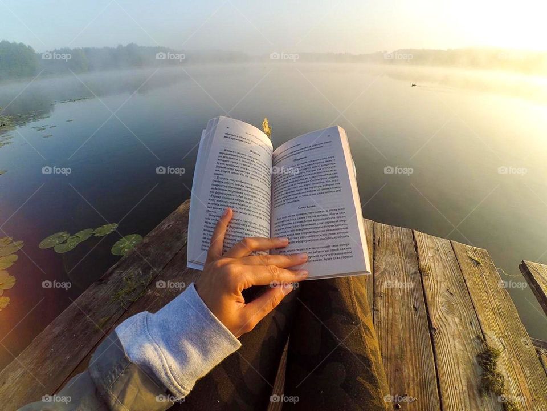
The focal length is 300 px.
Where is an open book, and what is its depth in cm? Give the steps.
Pixel: (280, 195)
Opposite edges: (196, 164), (363, 229)
Apparent size = sqrt((363 - 196)**2 + (229 - 164)**2) = 179 px
True size ~ 23.1 cm
Distance = focal length * true size / apparent size = 300 * 23.1 / 179 = 38.7 cm
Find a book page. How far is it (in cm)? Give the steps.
Pixel: (319, 204)
Opposite edges: (304, 135), (335, 276)
Apparent size = sqrt((335 - 304)**2 + (276 - 135)**2) = 144 px
True size ~ 18.4 cm
Distance = focal length * true size / apparent size = 300 * 18.4 / 144 = 38.3 cm
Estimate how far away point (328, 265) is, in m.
0.344
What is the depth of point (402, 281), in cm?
55.0
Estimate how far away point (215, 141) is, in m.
0.416
